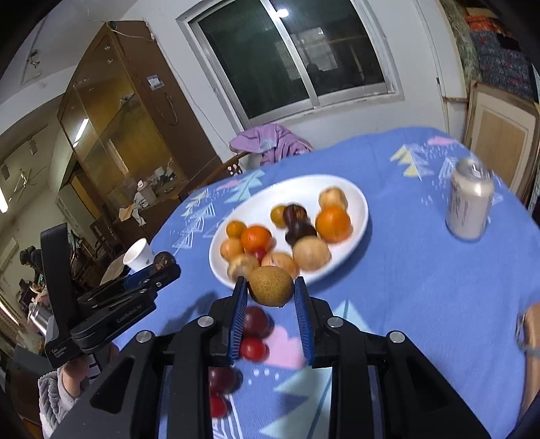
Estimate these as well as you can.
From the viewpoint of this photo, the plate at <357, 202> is 287mm away.
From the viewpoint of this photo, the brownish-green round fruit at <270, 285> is 127mm away.
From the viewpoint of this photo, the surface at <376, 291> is 205mm away.
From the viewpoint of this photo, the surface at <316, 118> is 1164mm away.
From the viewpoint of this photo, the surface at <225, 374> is 169mm away.
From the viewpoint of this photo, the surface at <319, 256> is 240mm away.
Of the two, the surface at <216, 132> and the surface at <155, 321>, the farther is the surface at <216, 132>.
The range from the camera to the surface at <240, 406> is 160mm.
